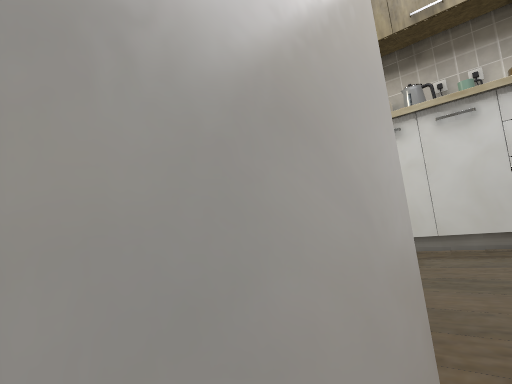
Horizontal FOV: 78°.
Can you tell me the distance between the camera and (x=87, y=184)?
12.1cm

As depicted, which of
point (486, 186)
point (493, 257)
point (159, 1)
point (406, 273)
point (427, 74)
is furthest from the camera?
point (427, 74)

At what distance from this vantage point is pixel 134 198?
0.134 meters

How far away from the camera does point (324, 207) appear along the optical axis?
0.260 m

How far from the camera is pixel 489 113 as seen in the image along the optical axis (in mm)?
1729

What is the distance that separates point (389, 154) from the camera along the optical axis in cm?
41.4

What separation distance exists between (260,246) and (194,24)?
0.434 feet

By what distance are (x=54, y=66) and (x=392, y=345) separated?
0.360m

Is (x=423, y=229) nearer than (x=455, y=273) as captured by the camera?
No

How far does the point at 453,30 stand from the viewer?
2.286 metres

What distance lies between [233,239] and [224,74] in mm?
98

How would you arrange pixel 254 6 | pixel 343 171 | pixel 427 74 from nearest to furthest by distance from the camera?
pixel 254 6
pixel 343 171
pixel 427 74

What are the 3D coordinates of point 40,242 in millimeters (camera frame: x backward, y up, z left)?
(-106, -17, 72)

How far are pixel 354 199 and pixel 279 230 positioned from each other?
0.421ft

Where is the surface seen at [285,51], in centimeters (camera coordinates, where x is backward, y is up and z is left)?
(-25.0, 11.0, -2.3)

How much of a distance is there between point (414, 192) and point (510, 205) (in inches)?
18.68

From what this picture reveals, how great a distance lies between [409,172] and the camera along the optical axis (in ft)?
6.575

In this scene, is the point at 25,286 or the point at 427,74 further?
the point at 427,74

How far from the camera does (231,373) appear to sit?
0.525ft

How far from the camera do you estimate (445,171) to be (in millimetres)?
1879

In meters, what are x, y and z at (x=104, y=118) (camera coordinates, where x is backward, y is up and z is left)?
(-0.130, 0.030, 0.062)

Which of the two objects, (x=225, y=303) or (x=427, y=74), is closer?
(x=225, y=303)

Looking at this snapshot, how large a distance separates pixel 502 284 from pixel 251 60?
147.5 cm
